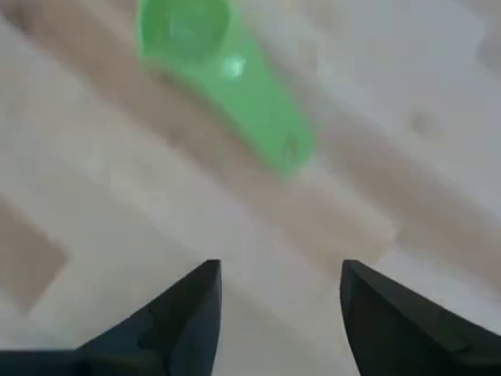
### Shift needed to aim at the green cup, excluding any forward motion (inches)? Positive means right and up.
(-1, 3)

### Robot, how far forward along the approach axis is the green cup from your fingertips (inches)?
6

